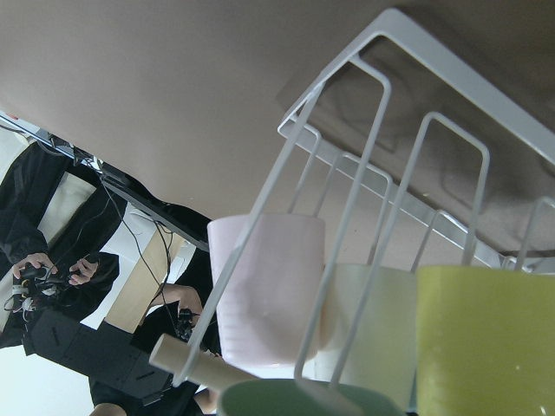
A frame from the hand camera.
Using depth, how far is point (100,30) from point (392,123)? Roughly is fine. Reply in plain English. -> Best guess: 0.22 m.
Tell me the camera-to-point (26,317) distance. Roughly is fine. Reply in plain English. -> 1.15 m, roughly.
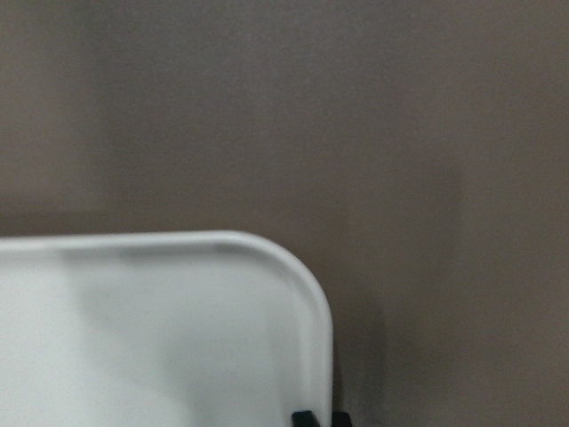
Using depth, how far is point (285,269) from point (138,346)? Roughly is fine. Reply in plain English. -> Best guess: 0.06 m.
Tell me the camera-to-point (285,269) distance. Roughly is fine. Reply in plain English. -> 0.14 m, roughly.
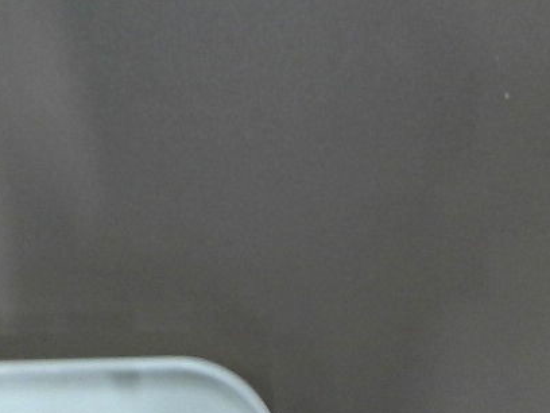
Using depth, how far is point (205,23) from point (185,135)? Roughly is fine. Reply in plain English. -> Best guess: 0.04 m.
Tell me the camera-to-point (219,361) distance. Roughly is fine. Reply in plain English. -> 0.21 m, roughly.
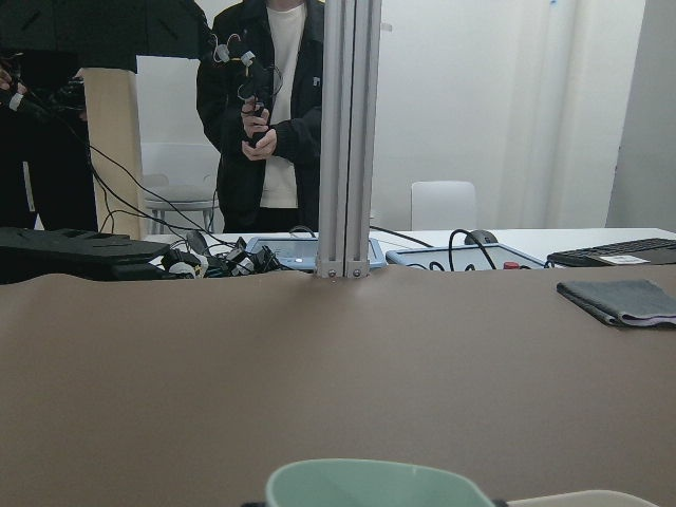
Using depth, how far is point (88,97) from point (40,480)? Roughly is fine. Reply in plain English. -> Best guess: 1.01 m.
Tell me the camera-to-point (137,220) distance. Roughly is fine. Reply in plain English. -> 1.17 m, roughly.
